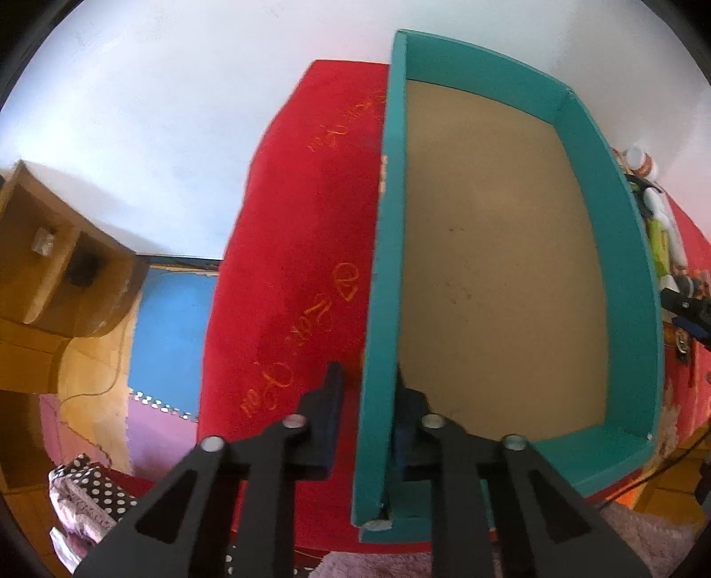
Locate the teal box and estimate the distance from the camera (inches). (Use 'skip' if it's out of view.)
(502, 249), 6.1 inches
